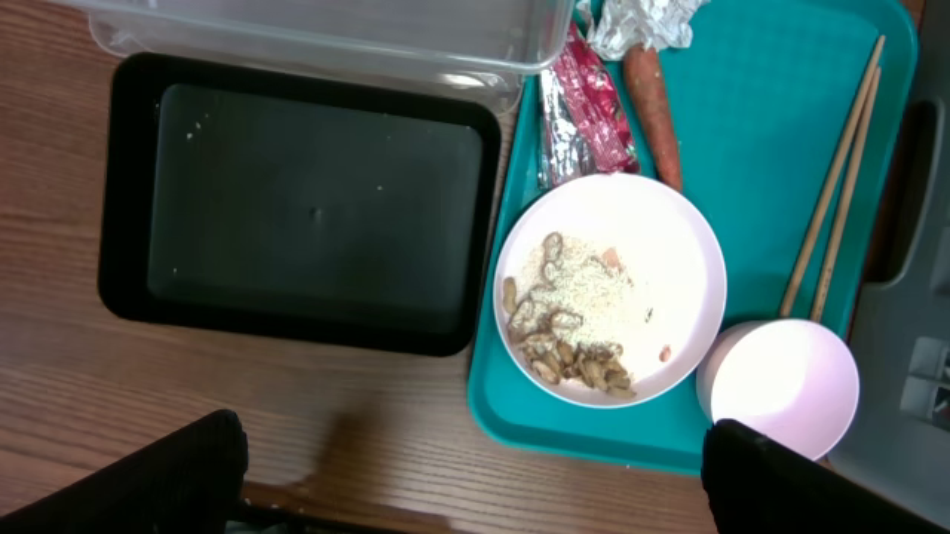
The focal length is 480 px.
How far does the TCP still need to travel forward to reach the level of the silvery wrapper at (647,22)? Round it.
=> roughly 13 in
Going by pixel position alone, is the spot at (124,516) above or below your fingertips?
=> below
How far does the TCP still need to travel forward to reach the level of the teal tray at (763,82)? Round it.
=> roughly 14 in
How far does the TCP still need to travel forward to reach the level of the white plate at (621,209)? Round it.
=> roughly 12 in
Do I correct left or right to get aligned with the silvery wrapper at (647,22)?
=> right
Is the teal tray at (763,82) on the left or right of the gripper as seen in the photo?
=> right
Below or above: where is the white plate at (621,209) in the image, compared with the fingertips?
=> above
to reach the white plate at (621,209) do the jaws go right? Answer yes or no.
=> yes
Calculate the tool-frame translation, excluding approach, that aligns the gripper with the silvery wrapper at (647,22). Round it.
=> right by 5 in, then up by 3 in
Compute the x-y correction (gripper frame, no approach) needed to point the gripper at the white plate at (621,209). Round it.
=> right by 5 in, then down by 2 in
